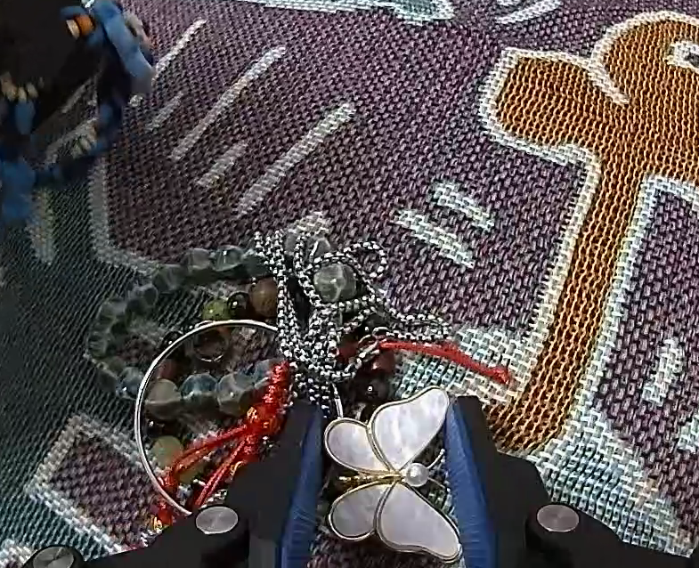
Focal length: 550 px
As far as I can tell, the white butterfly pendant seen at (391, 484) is 0.115 m from the camera.
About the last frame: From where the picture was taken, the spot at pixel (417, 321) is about 0.140 m away.
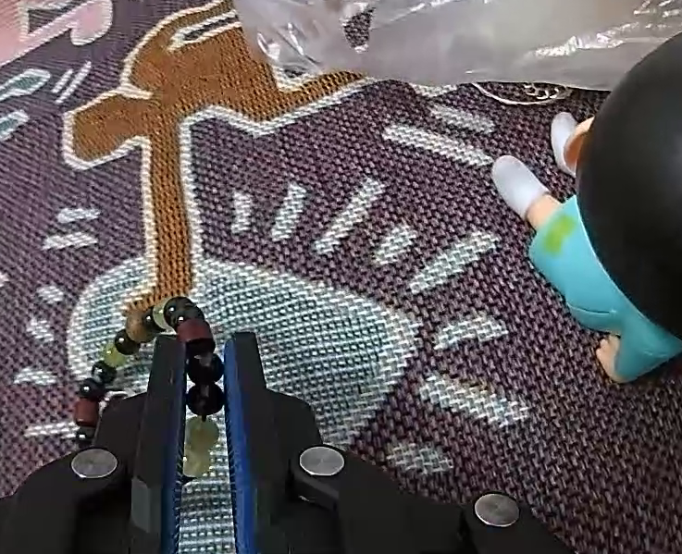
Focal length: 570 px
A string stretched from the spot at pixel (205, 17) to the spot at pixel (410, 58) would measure 0.163 m.
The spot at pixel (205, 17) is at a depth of 0.271 m.
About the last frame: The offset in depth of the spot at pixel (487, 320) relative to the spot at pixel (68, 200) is -0.056 m.
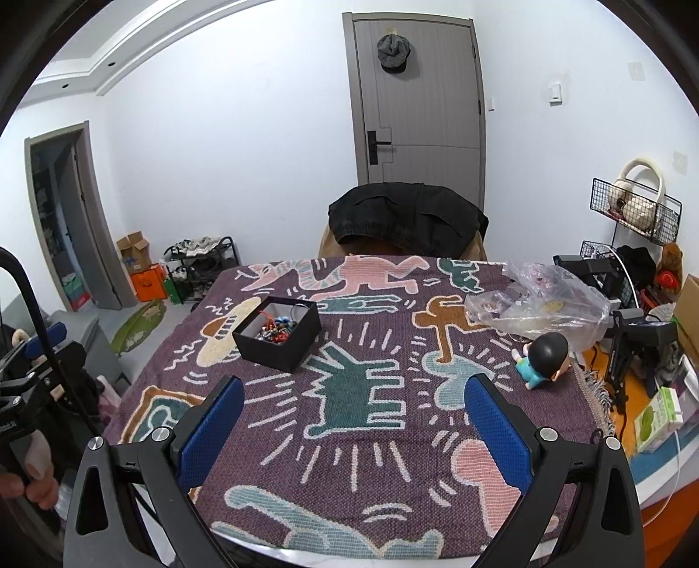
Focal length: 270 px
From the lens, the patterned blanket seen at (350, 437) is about 0.297 m away.
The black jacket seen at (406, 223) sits 0.796 m from the camera.
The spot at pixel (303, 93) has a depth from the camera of 1.362 m.
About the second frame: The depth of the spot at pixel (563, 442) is 0.137 m.
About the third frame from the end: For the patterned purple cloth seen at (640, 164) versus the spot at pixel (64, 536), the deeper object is the patterned purple cloth seen at (640, 164).
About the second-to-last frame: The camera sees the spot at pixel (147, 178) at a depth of 0.214 m.
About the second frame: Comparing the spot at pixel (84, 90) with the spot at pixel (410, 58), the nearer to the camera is the spot at pixel (410, 58).
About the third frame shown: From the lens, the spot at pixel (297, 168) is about 1.662 m away.
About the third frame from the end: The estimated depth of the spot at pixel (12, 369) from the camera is 0.155 m.
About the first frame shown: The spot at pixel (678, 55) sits 0.165 m from the camera.
